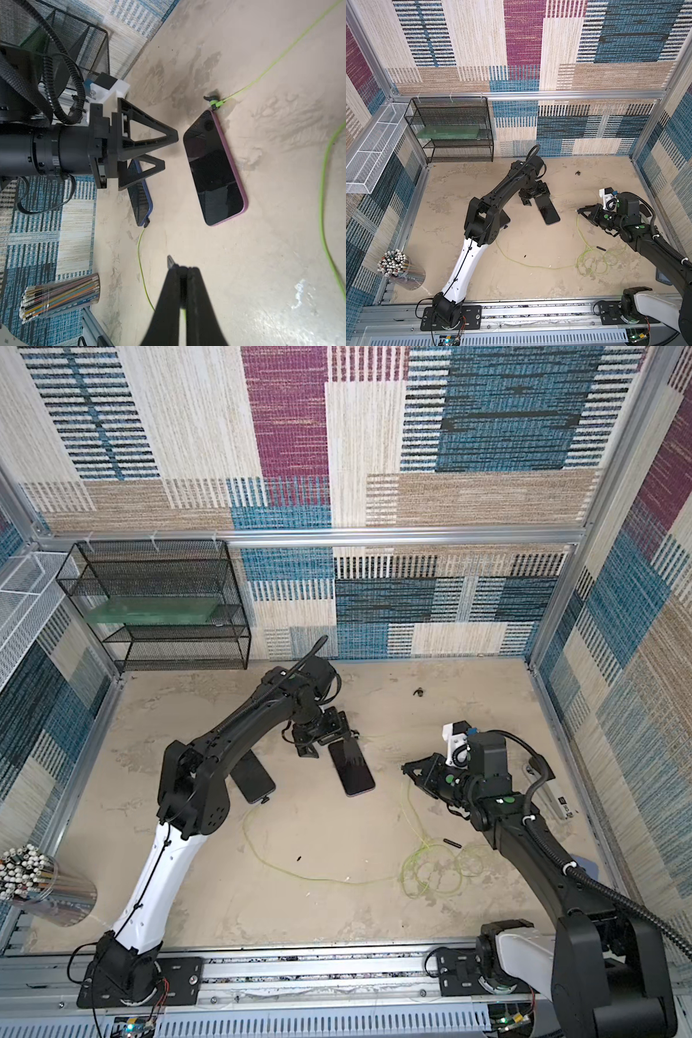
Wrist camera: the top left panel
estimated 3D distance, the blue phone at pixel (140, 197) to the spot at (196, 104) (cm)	23.0
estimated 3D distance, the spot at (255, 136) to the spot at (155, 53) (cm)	36.0
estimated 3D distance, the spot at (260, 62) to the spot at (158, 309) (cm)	26.2
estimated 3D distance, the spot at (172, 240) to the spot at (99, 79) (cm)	26.8
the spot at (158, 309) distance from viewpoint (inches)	2.8
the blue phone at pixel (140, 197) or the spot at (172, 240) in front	spot at (172, 240)
